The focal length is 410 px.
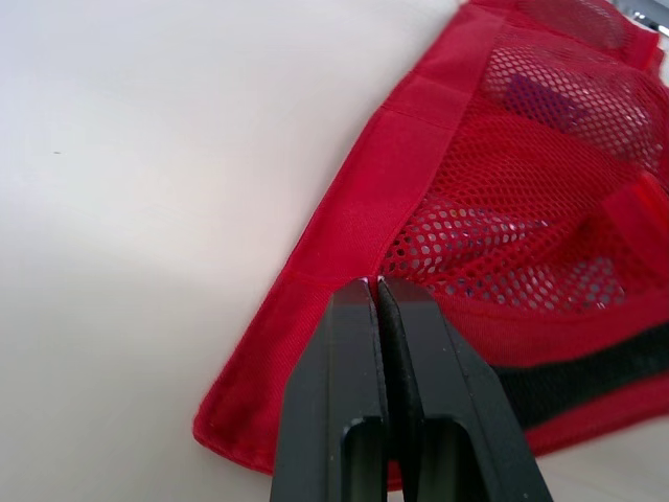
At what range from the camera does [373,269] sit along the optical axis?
0.108 metres

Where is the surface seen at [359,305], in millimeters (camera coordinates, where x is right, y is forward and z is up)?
(4, 76, -10)

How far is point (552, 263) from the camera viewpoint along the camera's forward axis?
12.7cm

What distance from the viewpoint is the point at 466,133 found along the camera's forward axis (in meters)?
0.154

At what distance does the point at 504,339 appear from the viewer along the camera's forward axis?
108mm

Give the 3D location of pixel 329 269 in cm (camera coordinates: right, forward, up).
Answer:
(-0.2, 10.9, -0.5)

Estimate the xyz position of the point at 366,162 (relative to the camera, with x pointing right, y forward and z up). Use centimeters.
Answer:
(1.0, 13.4, 2.9)

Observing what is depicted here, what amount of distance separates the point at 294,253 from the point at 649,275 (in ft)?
0.358

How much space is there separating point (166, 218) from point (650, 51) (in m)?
0.316

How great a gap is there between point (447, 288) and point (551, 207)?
57 millimetres

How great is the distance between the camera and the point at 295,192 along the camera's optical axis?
0.129 meters

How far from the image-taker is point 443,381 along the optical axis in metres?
0.061

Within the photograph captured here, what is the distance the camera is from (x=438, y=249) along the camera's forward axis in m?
0.116

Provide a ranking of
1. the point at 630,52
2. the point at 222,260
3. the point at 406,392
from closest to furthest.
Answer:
the point at 406,392 < the point at 222,260 < the point at 630,52

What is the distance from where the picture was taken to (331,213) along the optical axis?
0.394 ft

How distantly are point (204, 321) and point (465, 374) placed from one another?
6.3 cm

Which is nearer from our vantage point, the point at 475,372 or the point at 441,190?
the point at 475,372

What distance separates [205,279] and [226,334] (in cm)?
1.6

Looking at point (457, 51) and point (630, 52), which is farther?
point (630, 52)

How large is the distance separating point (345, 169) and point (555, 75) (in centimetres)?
13.3

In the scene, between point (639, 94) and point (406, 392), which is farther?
point (639, 94)

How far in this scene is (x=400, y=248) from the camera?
0.370ft

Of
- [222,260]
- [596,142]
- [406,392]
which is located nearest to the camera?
[406,392]
